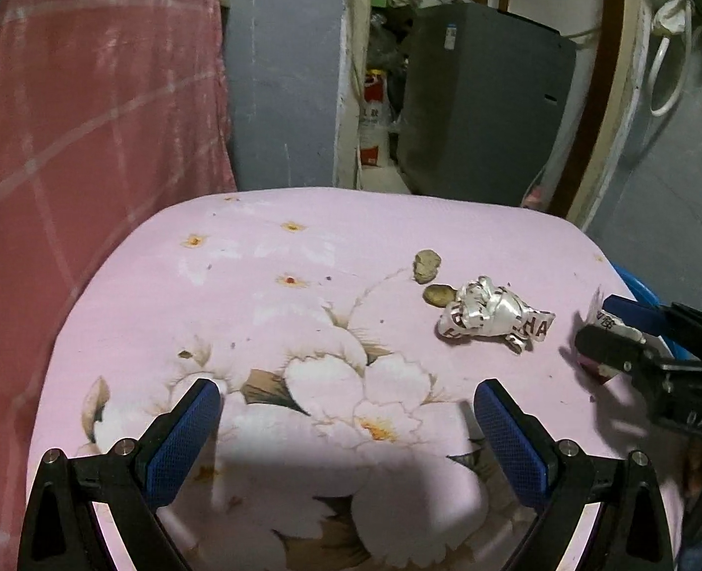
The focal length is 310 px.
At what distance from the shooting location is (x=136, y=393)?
10.8cm

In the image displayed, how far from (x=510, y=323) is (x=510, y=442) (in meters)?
0.082

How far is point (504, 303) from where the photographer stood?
0.145 meters

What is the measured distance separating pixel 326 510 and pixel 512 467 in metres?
0.066

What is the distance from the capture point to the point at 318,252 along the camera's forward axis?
195 millimetres

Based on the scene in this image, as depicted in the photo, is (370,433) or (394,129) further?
(394,129)

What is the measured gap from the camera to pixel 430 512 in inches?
3.38

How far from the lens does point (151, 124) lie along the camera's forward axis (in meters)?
0.226

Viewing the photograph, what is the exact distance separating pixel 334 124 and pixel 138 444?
0.603 m

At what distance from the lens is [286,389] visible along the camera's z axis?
0.127m

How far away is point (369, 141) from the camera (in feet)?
4.593

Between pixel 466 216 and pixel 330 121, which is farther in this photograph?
pixel 330 121

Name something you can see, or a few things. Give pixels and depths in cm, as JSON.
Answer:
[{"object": "pink cushion", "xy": [254, 278], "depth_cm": 17.0}, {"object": "crumpled wrapper", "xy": [492, 315], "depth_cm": 14.4}]

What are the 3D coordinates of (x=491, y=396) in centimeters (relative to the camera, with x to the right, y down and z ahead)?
(5.0, 3.9, 9.5)

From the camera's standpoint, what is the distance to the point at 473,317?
0.471ft

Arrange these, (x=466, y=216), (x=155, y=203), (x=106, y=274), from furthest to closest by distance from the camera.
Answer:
(x=155, y=203), (x=466, y=216), (x=106, y=274)

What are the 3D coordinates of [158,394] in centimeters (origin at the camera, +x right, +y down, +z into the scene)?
(-8.6, 4.8, 11.0)

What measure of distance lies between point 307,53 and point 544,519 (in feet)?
2.029
